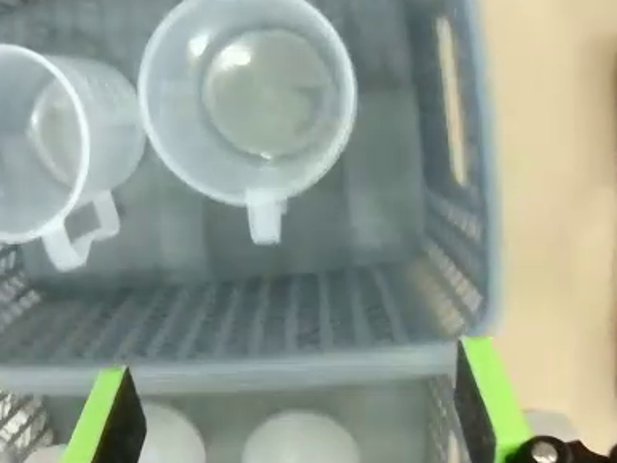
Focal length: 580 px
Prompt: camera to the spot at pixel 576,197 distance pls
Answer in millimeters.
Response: 374 millimeters

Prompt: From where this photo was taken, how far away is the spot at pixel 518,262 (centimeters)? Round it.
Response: 39 centimeters

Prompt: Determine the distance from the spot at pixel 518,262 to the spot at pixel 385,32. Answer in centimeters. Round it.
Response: 18 centimeters

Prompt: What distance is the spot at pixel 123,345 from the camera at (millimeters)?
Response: 288 millimeters

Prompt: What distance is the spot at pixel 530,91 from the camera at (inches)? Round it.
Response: 14 inches

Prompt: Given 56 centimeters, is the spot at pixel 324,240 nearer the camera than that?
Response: yes

